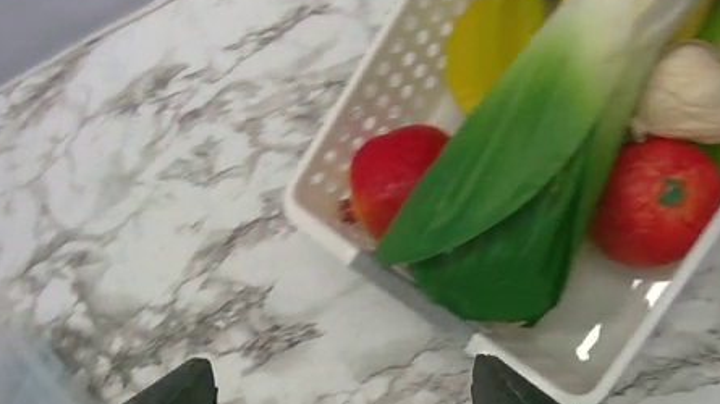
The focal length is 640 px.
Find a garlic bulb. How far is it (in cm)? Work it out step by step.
Position in the image: (690, 89)
Opposite edges: (687, 140), (699, 41)
Size in pixels = √((699 − 687)² + (140 − 41)²) = 100 px
Physical size ≈ 4.5 cm
Depth = focal length × physical size ÷ size in pixels = 640 × 4.5 ÷ 100 = 28.8 cm
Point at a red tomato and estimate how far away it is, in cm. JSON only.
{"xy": [659, 201], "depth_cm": 28.8}
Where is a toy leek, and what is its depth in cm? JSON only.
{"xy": [557, 125], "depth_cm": 27.3}
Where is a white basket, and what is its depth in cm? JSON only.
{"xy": [403, 60], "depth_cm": 37.9}
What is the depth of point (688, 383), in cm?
33.4
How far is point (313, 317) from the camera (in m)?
0.450
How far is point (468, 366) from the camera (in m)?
0.392
